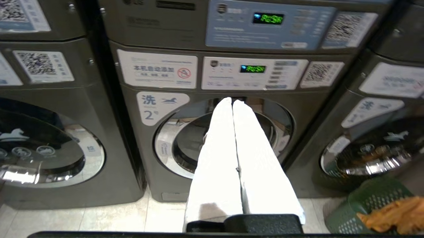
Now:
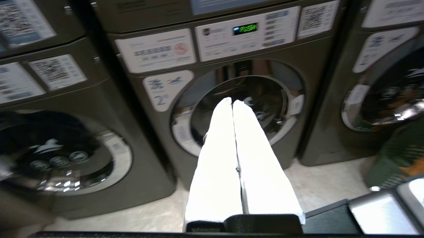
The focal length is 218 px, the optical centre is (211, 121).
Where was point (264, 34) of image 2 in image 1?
[269, 77]
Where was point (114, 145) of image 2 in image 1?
[88, 148]
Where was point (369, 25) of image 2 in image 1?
[365, 90]
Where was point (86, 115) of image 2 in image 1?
[65, 113]
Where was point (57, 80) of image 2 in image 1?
[41, 74]
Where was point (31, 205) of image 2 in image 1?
out of view
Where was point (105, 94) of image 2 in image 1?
[91, 97]
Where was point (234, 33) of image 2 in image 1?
[240, 70]
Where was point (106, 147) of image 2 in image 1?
[78, 147]
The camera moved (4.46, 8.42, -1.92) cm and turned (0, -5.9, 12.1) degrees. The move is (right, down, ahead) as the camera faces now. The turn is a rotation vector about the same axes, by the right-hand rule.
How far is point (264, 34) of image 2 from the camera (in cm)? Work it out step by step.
Same point in image 1: (269, 77)
Lens distortion: small
With the camera's turn undone = (269, 77) rotated by (0, 5.9, -12.1) degrees = (283, 62)
Parallax in y = 62 - 34 = 28 px
Pixels from centre = 62 - 121 = -59 px
Depth = (focal length * move down - pixels from centre * move ahead) / parallax = (218 * 8.42 - (-59) * (-1.92)) / 28 = (1835.56 - 113.28) / 28 = 1722.28 / 28 = 61.5 cm
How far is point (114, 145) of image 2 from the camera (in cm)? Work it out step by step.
Same point in image 1: (88, 148)
Lens distortion: small
With the camera's turn undone = (88, 148) rotated by (0, 5.9, -12.1) degrees = (124, 168)
Parallax in y = 168 - 145 = 23 px
Pixels from centre = 168 - 121 = 47 px
Depth = (focal length * move down - pixels from centre * move ahead) / parallax = (218 * 8.42 - 47 * (-1.92)) / 23 = (1835.56 - (-90.24)) / 23 = 1925.8 / 23 = 83.7 cm
